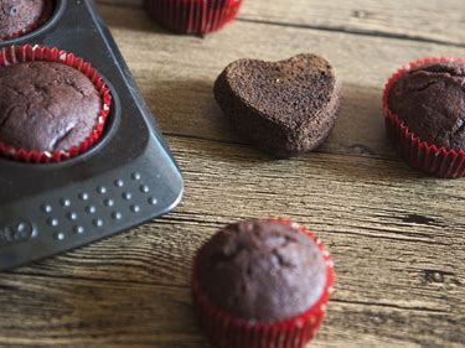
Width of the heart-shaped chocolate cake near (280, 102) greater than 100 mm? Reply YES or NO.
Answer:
NO.
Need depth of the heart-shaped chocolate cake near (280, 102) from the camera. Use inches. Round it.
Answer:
It's about 23 in away.
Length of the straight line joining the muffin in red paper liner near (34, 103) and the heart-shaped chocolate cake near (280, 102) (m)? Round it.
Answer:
Around 0.12 m.
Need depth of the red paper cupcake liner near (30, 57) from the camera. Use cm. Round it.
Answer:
Somewhere near 58 cm.
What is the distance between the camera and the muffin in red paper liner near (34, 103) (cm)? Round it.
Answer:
The camera is 55 cm from the muffin in red paper liner near (34, 103).
